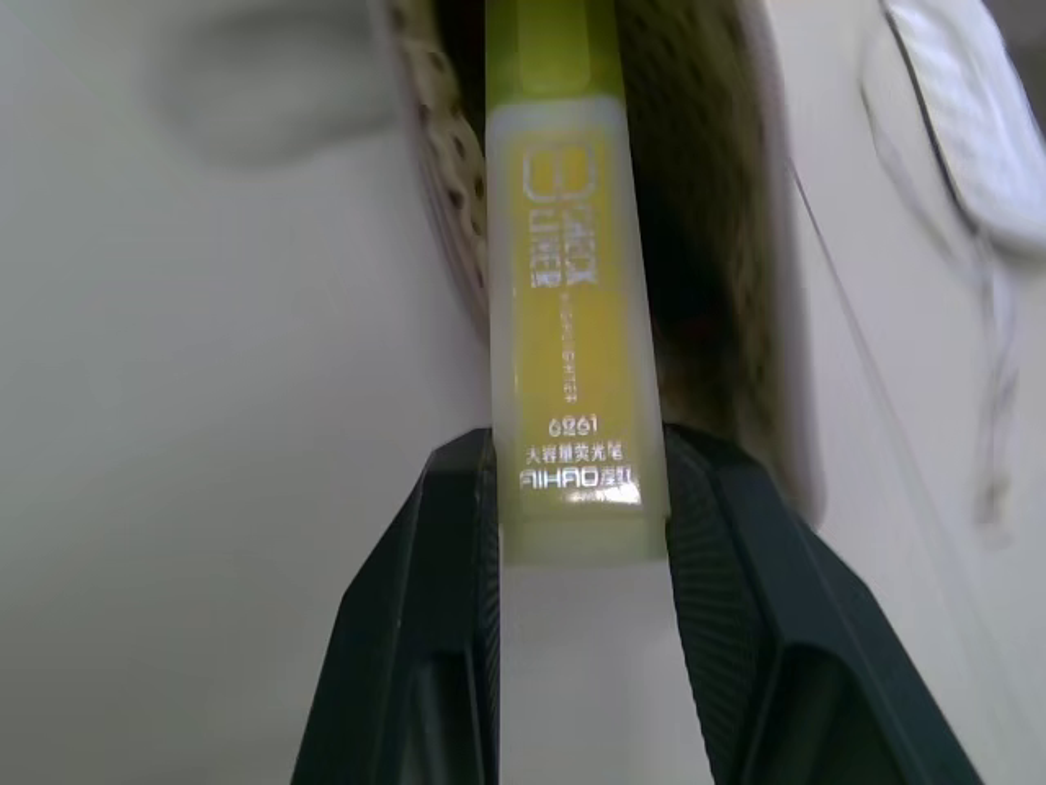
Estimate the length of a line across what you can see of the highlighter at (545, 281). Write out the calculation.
Real span ≈ 2.3 cm
Opposite edges: (490, 286), (643, 274)
Span in pixels = sqrt((643 - 490)^2 + (286 - 274)^2) = 153 px
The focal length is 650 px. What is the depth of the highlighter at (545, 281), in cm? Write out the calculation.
Depth = focal length * real span / span in pixels = 650 * 2.3 / 153 = 9.8 cm
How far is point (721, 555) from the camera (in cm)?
6.7
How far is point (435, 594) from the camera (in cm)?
6.3
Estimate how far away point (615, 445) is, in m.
0.089
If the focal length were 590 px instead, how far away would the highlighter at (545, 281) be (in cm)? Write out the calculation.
Depth = focal length * real span / span in pixels = 590 * 2.3 / 153 = 8.9 cm
